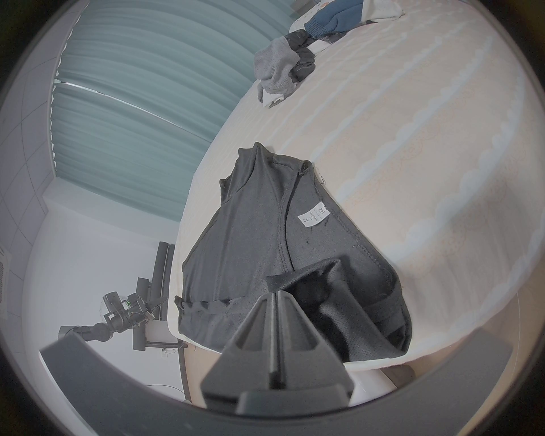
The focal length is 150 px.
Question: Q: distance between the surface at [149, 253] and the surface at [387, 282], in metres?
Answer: Best guess: 2.688 metres.

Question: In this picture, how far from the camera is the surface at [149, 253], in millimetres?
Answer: It's 1832 millimetres away.

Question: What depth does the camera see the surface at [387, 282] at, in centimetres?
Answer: Roughly 8.4 centimetres.

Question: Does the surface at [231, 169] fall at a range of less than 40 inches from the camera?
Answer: Yes.

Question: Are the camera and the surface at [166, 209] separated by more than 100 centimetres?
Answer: Yes.

